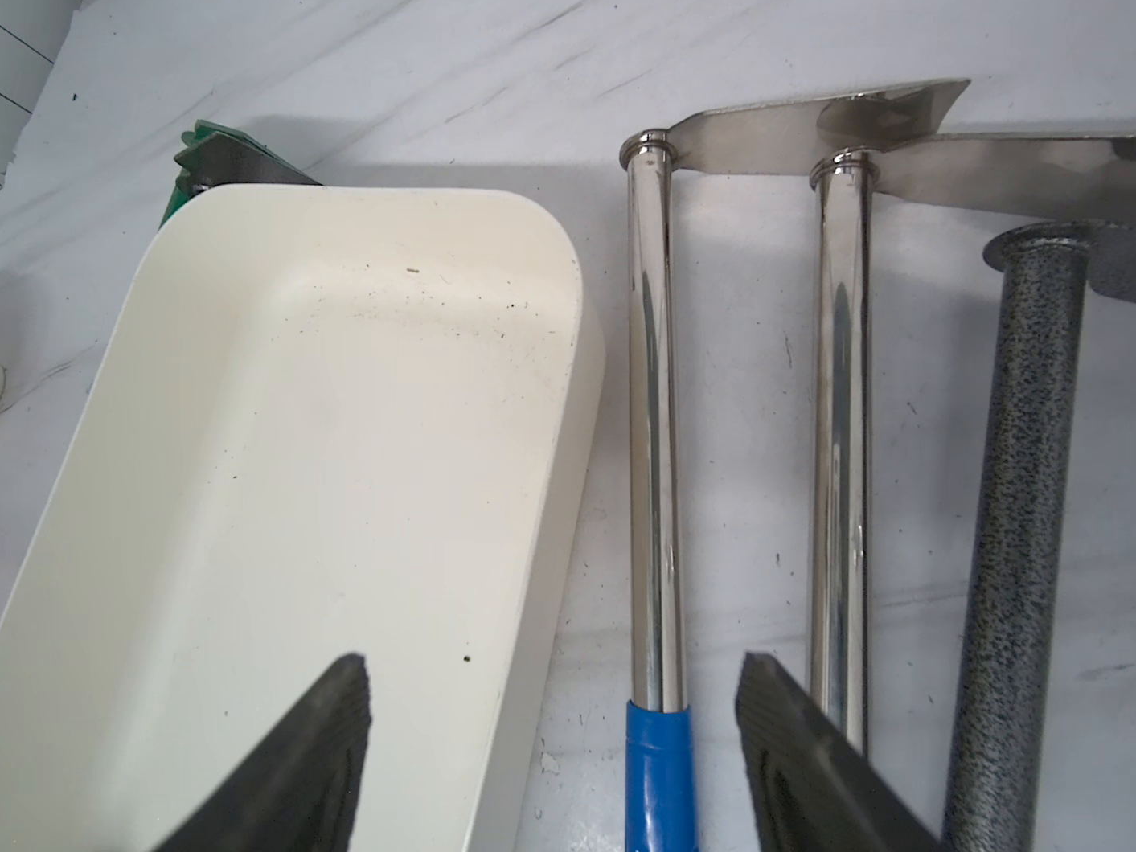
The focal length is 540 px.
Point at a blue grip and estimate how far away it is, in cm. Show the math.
Location: (660, 749)
Endpoints: (626, 780), (694, 780)
Size in pixels = 694 − 626 = 68 px
True size ≈ 2.5 cm
Depth = focal length × true size / size in pixels = 540 × 2.5 / 68 = 19.9 cm
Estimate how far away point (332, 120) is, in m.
0.398
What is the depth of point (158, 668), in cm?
30.5
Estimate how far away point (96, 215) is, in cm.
46.7
